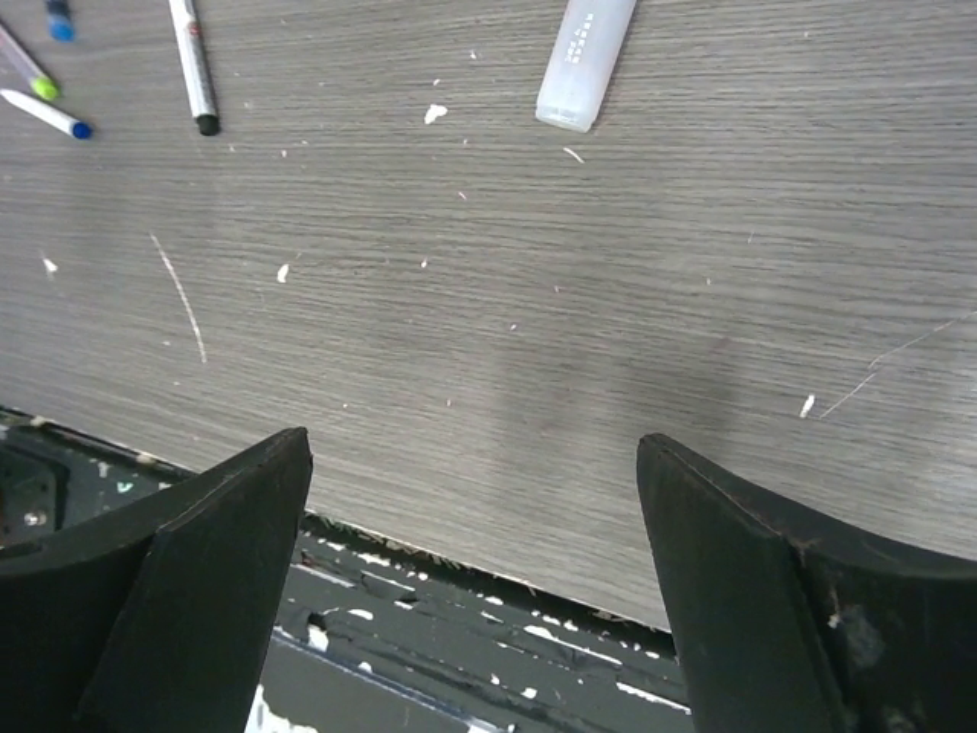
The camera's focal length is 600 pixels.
Q1. In this image, would the white-barrelled pen at (41, 110) be right or left of the white pen at (208, 118)?
1: left 2: right
A1. 1: left

Q2. Will moving the gripper forward by 0.34 metres overshoot the white-barrelled pen at (41, 110) at the fingertips?
1: No 2: Yes
A2. 2: Yes

